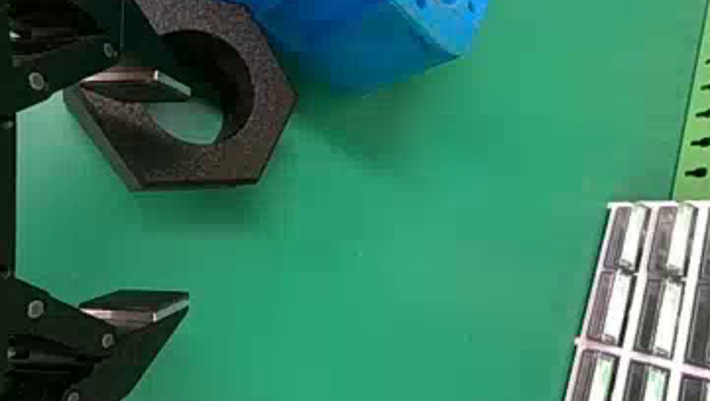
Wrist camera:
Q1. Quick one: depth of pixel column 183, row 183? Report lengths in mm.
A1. 186mm

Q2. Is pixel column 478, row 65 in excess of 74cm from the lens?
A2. no

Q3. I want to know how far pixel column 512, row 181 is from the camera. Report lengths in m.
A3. 0.386m

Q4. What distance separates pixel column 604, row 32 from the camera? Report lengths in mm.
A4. 486mm

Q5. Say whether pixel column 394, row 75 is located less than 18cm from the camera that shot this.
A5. no

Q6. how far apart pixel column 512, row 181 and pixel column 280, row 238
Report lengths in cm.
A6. 23.2cm

